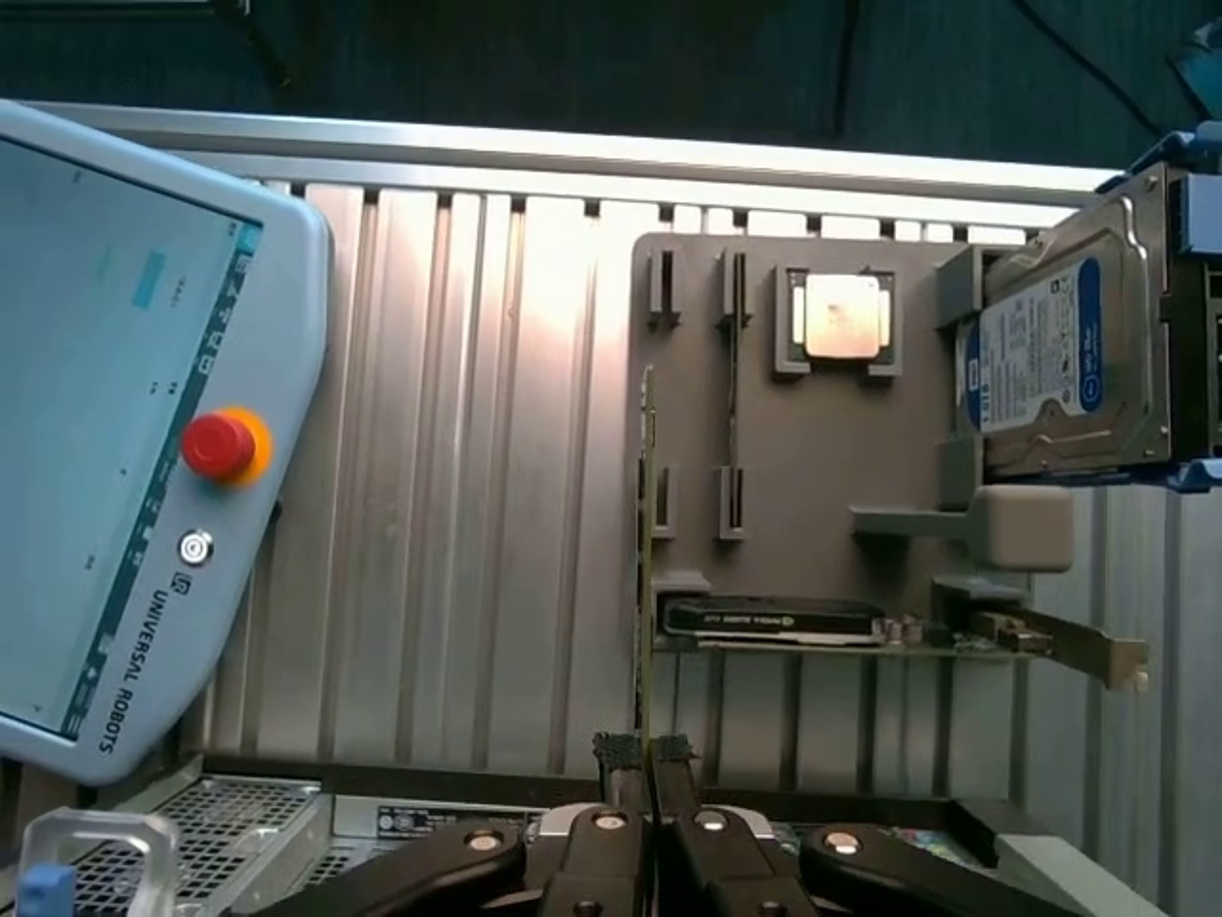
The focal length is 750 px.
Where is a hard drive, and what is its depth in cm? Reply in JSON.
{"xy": [1089, 352], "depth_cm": 27.9}
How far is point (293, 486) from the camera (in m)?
0.392
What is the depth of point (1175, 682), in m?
0.392
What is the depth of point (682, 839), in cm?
10.3
